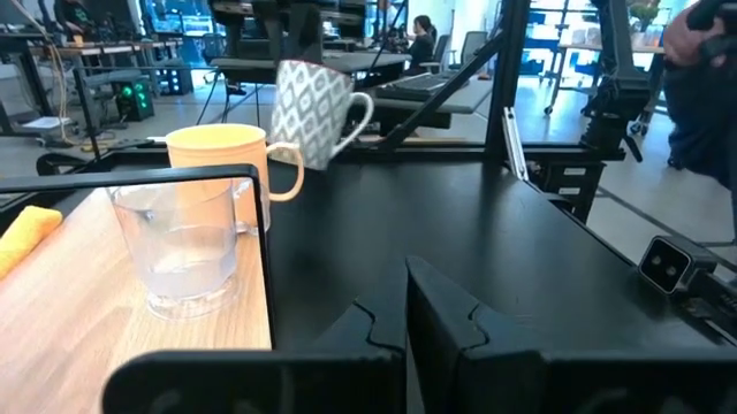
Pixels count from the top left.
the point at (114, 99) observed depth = 417.0 centimetres
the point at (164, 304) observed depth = 26.6 centimetres
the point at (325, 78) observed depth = 38.7 centimetres
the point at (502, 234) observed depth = 47.1 centimetres
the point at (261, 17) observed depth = 41.5 centimetres
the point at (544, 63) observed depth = 464.7 centimetres
